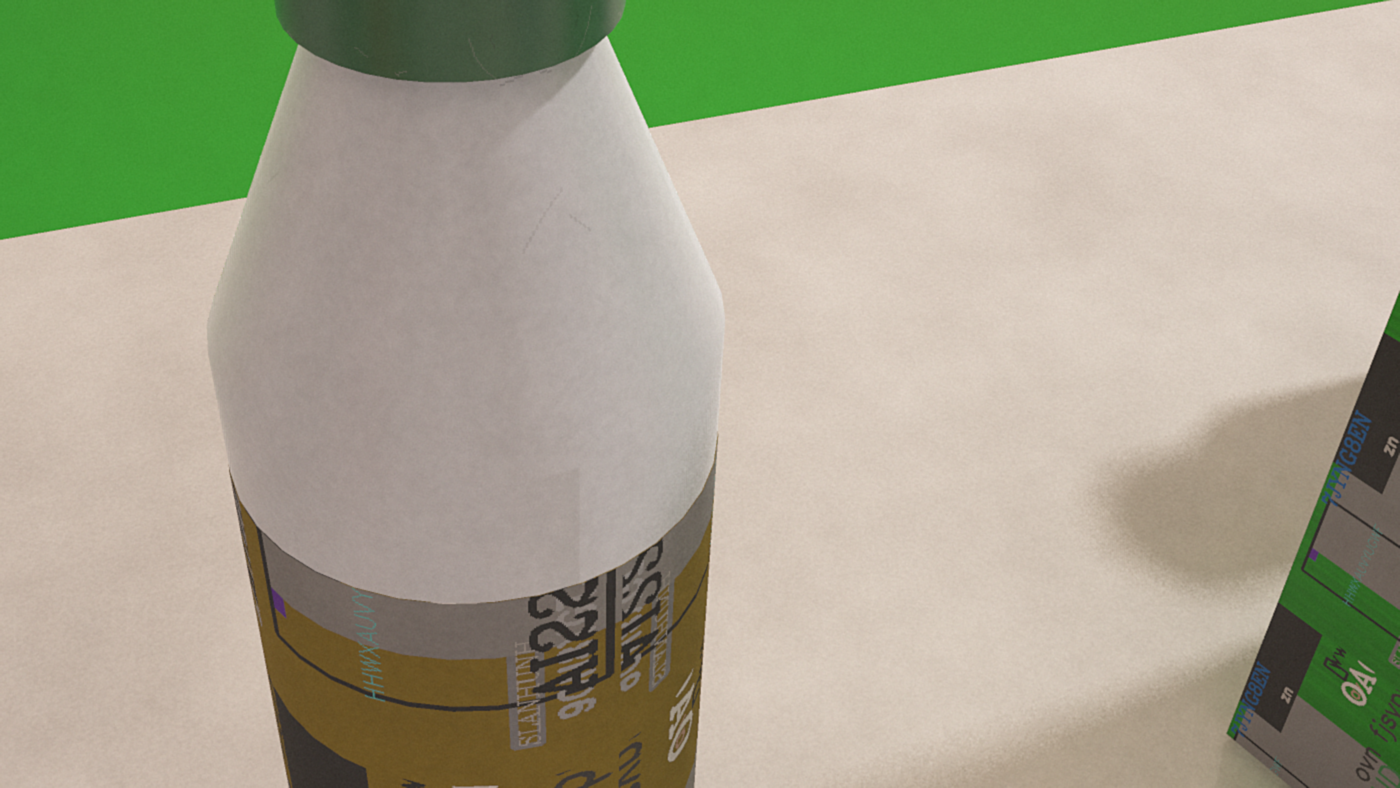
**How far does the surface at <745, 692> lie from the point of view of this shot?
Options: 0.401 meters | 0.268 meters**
0.268 meters

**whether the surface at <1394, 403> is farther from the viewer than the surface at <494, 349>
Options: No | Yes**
Yes

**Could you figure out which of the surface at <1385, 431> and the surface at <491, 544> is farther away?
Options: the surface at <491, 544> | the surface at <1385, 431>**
the surface at <1385, 431>

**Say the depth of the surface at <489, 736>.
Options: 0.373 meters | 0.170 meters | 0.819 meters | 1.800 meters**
0.170 meters

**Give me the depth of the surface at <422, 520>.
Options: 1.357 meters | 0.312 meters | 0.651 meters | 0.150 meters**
0.150 meters

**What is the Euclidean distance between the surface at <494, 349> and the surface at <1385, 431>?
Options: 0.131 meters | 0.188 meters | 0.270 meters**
0.131 meters

